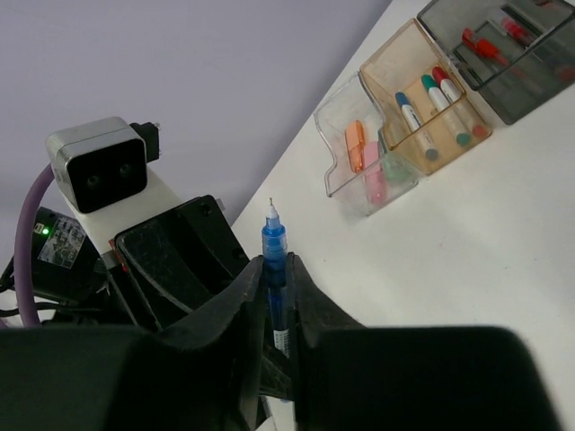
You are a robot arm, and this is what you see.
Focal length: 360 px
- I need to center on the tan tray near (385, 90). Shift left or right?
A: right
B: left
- A: right
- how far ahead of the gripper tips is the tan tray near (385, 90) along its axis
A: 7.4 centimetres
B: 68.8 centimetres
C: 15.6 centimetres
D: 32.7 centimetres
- D: 32.7 centimetres
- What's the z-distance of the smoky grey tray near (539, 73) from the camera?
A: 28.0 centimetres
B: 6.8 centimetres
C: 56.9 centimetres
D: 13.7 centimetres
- A: 28.0 centimetres
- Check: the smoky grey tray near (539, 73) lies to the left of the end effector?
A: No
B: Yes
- A: No
